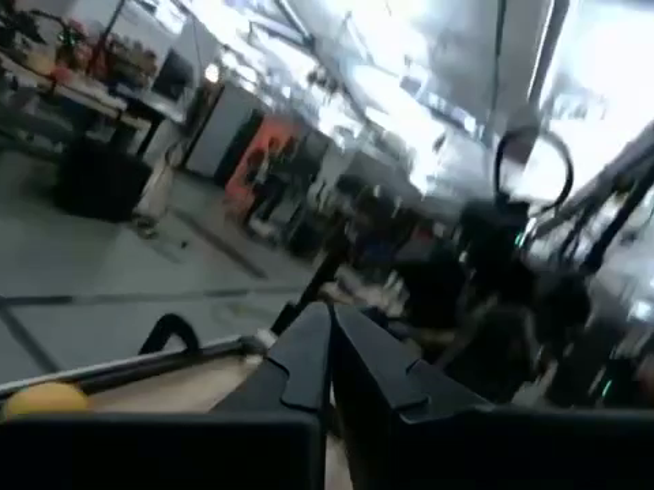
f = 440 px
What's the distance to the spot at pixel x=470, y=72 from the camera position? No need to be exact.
435cm

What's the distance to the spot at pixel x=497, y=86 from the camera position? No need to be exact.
426cm

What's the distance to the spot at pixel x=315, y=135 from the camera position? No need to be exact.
510cm

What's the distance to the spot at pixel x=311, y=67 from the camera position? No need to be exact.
498cm

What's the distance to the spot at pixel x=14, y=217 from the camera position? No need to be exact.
272cm

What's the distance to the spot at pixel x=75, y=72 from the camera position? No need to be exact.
320cm

